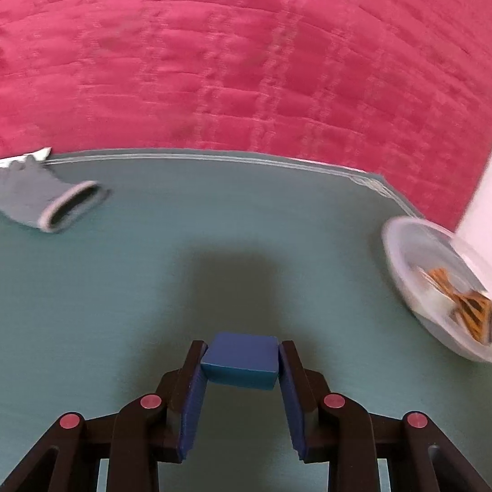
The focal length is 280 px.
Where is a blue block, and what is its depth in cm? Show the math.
Pixel: (237, 358)
Opposite edges: (203, 357), (278, 363)
Span in the image = sqrt((278 - 203)^2 + (363 - 357)^2) = 75 px
Actual span: about 3.0 cm
Depth = focal length * actual span / span in the image = 280 * 3.0 / 75 = 11.2 cm
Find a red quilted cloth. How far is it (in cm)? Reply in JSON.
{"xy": [375, 64], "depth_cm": 35.9}
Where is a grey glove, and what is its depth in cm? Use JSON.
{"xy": [23, 191], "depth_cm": 23.0}
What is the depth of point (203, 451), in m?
0.129
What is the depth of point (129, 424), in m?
0.067
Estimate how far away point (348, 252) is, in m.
0.287
